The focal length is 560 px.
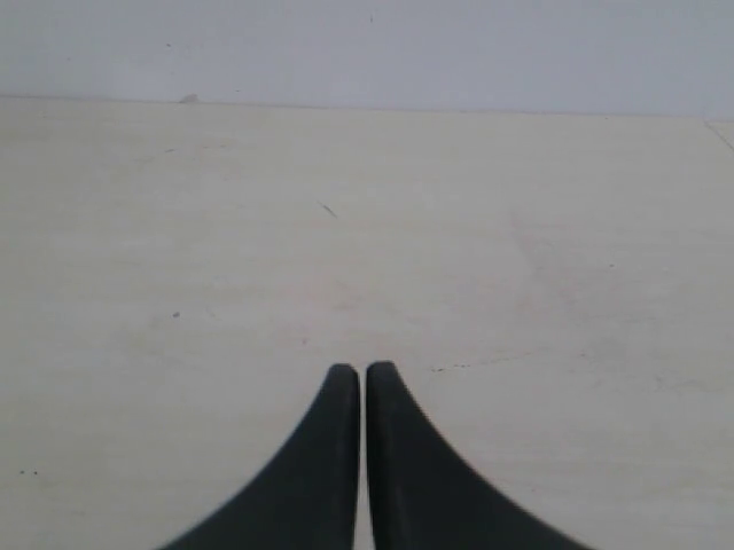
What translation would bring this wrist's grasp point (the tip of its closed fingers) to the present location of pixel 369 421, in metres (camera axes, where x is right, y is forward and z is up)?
(0.001, -0.018, 0.001)

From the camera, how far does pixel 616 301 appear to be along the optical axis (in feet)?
1.32

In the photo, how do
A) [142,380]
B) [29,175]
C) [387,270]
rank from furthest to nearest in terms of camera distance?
[29,175], [387,270], [142,380]

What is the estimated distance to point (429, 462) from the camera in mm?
78

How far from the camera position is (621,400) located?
331 mm

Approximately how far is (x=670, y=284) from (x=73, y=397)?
40.4 cm

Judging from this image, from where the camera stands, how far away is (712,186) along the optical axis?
21.27 inches

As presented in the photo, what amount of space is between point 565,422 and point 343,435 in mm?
268

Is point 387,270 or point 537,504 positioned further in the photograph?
point 387,270

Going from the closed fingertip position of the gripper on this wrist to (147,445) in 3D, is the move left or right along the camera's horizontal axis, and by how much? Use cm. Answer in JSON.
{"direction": "left", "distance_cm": 11.4}

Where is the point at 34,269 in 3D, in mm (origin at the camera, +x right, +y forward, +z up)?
(-240, 415, -13)

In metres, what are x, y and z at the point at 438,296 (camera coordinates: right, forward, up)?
(0.052, 0.401, -0.031)

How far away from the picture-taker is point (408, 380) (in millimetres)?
338

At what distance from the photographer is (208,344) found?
1.179 ft

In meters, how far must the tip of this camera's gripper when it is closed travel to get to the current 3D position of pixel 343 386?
0.02

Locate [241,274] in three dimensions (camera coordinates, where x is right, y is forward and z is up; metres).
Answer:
(-0.091, 0.416, -0.017)

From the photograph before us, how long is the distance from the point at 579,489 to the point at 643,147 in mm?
434

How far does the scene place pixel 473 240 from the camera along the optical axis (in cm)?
45.9

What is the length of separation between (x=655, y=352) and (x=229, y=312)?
0.912 ft

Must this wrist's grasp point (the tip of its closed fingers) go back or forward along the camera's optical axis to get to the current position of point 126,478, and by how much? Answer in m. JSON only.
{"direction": "forward", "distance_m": 0.164}

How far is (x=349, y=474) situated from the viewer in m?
0.08

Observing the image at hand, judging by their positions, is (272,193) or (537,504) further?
(272,193)

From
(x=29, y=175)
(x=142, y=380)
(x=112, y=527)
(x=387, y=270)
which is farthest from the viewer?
(x=29, y=175)

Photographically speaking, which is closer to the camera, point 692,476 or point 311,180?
point 692,476

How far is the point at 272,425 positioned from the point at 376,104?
0.44 m

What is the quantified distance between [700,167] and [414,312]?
1.224ft

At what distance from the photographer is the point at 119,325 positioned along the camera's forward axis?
0.37 meters
